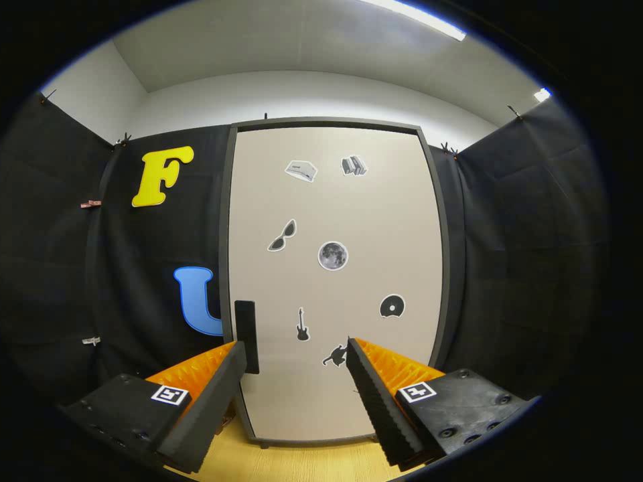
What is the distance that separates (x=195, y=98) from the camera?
98.2 cm

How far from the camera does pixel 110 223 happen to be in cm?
71.2

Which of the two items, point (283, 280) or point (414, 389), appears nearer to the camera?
point (414, 389)

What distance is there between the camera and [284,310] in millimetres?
308

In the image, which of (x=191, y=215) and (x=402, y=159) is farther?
(x=191, y=215)

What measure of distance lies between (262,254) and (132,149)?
4.127 feet

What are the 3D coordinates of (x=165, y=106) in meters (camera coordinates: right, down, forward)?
(-1.004, -1.079, 0.914)

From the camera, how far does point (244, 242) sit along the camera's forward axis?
0.315m

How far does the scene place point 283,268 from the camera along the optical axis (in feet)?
1.040

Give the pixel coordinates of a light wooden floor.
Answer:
(291,461)

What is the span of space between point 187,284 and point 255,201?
2.153 feet

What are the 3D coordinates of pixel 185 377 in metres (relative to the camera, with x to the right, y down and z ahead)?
(-0.069, 0.083, 0.078)

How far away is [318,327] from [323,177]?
0.890 feet

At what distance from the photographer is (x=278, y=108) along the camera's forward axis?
1.108 meters

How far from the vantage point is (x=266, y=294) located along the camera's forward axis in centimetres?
30.9

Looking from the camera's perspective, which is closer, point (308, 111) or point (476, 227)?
point (476, 227)

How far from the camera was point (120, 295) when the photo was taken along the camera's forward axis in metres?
0.700

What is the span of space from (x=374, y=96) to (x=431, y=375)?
5.982 feet
